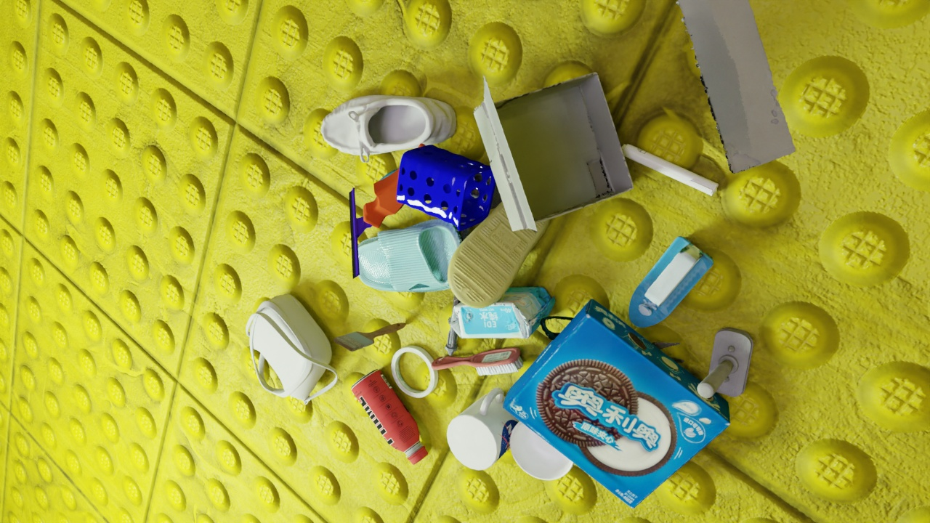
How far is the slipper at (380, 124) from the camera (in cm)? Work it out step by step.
Edge pixels: (323, 138), (452, 108)
Real size across the view ≈ 21.0 cm
Size in the image = √((452 - 323)² + (138 - 108)²) = 132 px
Focal length ≈ 670 px
Distance from the camera = focal length · real size / size in the image = 670 · 21.0 / 132 = 106.6 cm
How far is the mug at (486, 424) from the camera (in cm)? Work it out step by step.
Edge pixels: (455, 457), (510, 414)
Real size across the view ≈ 11.2 cm
Size in the image = √((510 - 455)² + (457 - 414)²) = 70 px
Distance from the camera = focal length · real size / size in the image = 670 · 11.2 / 70 = 107.2 cm
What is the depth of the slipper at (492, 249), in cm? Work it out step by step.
Edge pixels: (454, 296), (548, 221)
Real size across the view ≈ 17.4 cm
Size in the image = √((548 - 454)² + (296 - 221)²) = 120 px
Distance from the camera = focal length · real size / size in the image = 670 · 17.4 / 120 = 97.1 cm
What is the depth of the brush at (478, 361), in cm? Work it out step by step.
Edge pixels: (432, 368), (521, 359)
Real size across the view ≈ 14.5 cm
Size in the image = √((521 - 432)² + (368 - 359)²) = 89 px
Distance from the camera = focal length · real size / size in the image = 670 · 14.5 / 89 = 109.2 cm
